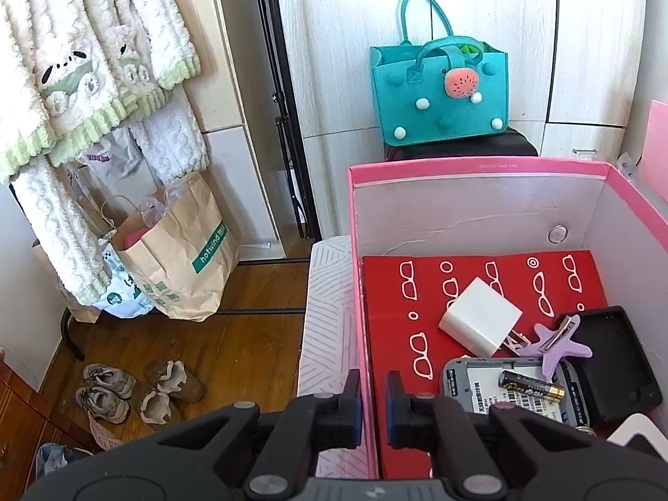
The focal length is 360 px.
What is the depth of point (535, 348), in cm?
23.0
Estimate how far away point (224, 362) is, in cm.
106.6
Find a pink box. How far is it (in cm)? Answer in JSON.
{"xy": [475, 166], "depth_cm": 23.8}
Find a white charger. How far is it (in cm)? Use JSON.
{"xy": [480, 316], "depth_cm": 23.0}
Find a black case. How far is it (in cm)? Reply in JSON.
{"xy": [612, 354], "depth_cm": 21.9}
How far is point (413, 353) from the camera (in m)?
0.23
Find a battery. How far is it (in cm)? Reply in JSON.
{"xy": [532, 385], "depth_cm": 20.2}
